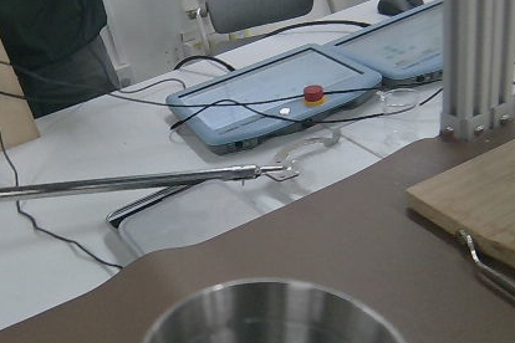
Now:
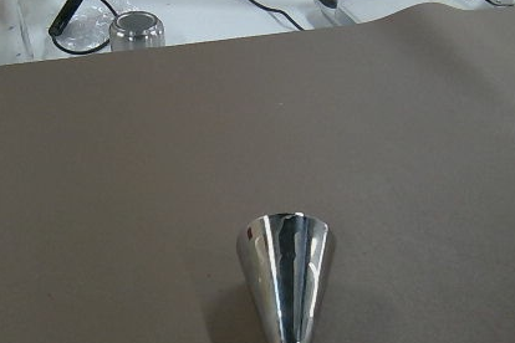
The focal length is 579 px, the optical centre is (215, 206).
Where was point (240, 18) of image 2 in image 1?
[38, 259]
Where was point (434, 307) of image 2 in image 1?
out of view
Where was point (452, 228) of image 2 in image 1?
out of view
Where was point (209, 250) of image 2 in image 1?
out of view
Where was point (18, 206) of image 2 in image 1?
out of view
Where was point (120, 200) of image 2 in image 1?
out of view
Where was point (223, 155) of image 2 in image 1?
out of view
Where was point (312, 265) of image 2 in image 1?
out of view
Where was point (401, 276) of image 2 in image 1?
out of view
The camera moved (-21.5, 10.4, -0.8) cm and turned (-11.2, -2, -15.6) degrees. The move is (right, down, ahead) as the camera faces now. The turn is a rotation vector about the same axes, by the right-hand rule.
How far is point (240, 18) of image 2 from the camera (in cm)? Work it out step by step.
Match in image 1: (38, 259)
Lens distortion: small
With the camera's turn undone = (38, 259) rotated by (11.2, 2, 15.6) degrees = (66, 100)
Disparity in x = 66 − 240 = -174 px
Pixels from centre = 66 − 215 = -149 px
Depth = (focal length × move right − pixels from centre × move ahead) / disparity = (579 × (-21.5) − (-149) × (-0.8)) / (-174) = (-12448.5 − 119.2) / (-174) = -12567.7 / (-174) = 72.2 cm
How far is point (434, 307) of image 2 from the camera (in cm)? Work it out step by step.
Match in image 1: out of view, so can't triangulate
Depth ≈ 28.0 cm
